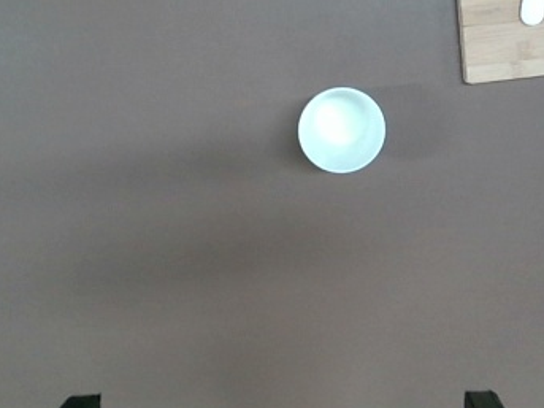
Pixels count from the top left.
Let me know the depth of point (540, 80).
approx. 58.6 cm

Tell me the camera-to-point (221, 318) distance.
approx. 68.5 cm

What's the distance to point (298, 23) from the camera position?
approx. 59.9 cm

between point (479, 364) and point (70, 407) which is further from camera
point (479, 364)

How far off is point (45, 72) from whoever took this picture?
approx. 63.7 cm

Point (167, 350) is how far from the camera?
approx. 70.1 cm

